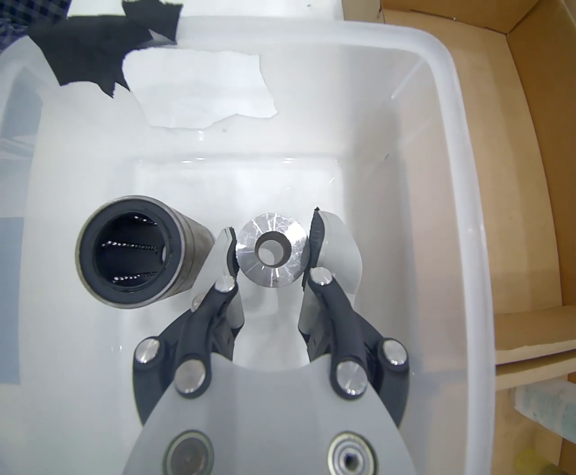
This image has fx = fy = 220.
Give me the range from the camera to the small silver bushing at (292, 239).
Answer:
It's about 11.3cm away.
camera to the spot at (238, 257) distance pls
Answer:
Approximately 11.1cm.
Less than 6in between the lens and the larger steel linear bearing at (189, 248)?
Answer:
Yes.
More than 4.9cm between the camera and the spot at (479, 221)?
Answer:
Yes.
